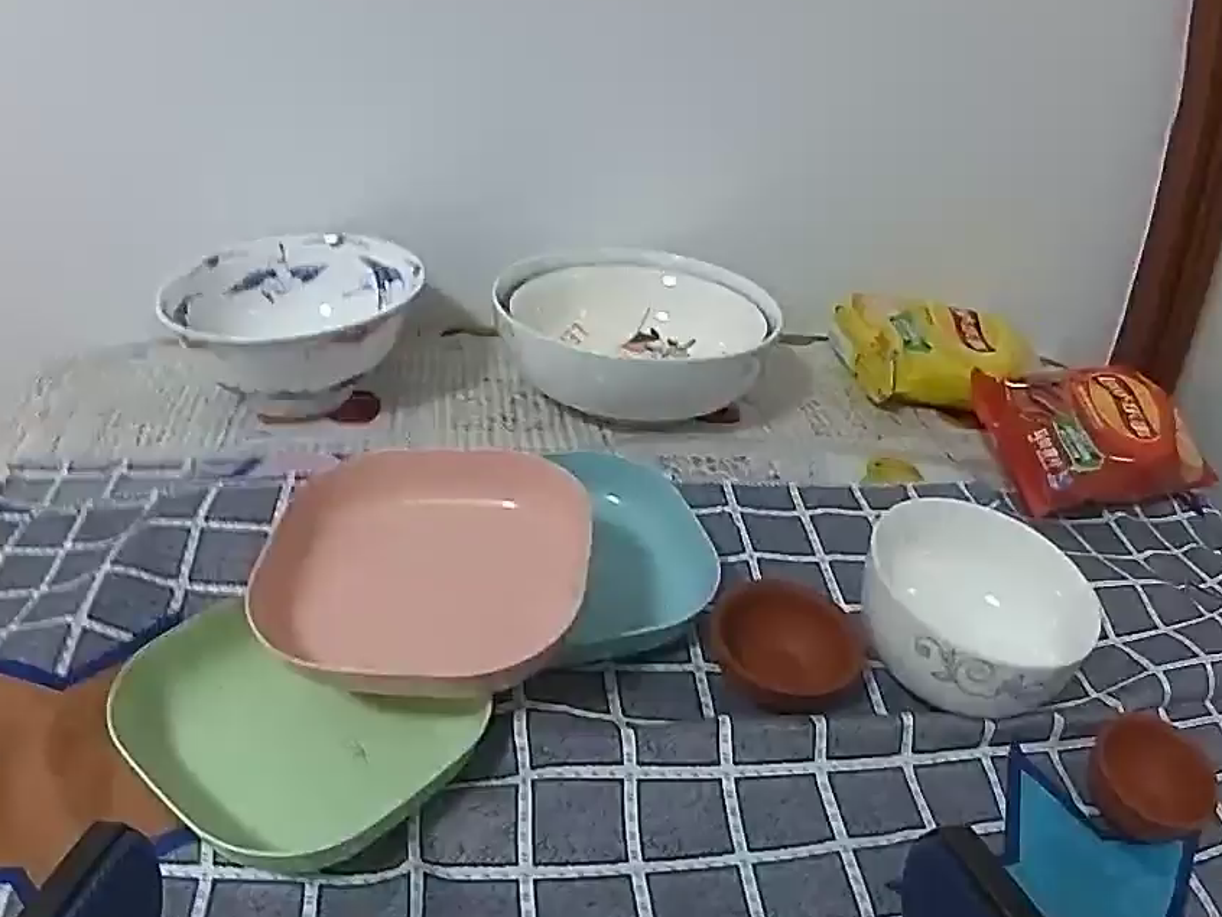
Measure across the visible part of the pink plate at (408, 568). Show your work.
Real size ≈ 14.6 cm
Edge pixels: (253, 573), (587, 573)
Apparent size = 587 − 253 = 334 px
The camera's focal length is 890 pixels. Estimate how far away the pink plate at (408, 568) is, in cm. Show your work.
Distance = focal length × real size / apparent size = 890 × 14.6 / 334 = 38.9 cm
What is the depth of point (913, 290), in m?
0.697
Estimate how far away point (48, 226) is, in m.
0.589
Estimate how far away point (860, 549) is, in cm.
48.2
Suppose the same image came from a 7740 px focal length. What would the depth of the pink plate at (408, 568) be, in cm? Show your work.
Distance = focal length × real size / apparent size = 7740 × 14.6 / 334 = 338.3 cm
